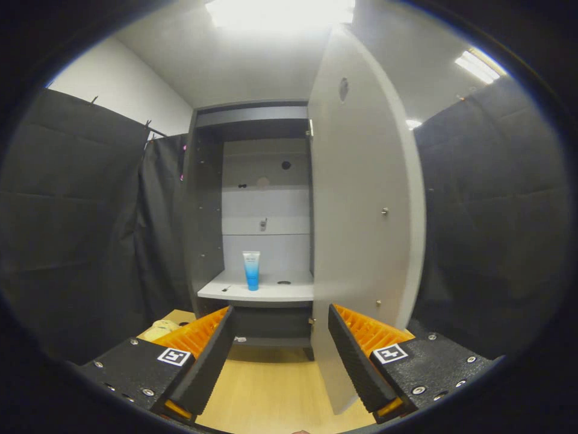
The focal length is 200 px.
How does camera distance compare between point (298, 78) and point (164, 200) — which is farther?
point (298, 78)

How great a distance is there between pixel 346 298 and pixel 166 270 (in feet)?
3.639

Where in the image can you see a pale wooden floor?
[268, 392]

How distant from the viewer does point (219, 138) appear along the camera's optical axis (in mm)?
700

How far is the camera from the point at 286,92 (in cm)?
214.8

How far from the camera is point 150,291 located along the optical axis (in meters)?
0.941

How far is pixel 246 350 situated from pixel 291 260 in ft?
1.478

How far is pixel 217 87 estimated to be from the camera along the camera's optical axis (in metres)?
1.894

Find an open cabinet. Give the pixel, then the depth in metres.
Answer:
(208, 199), 0.617 metres

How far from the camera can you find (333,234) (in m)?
0.344

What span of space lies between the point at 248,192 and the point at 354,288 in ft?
2.084

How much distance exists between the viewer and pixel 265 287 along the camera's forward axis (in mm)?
564

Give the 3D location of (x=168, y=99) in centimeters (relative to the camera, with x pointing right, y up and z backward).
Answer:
(-146.9, 169.1, -166.0)

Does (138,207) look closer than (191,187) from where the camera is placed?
No

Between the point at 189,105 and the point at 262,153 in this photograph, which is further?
the point at 189,105

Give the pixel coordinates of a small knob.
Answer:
[385, 211]

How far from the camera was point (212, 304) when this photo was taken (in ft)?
1.845

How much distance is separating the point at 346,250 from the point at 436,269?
3.147ft

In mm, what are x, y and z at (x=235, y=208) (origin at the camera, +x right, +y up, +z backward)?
(-211, 38, -764)

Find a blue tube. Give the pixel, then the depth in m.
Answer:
(251, 270), 0.537 m

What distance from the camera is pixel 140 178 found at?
1072 millimetres
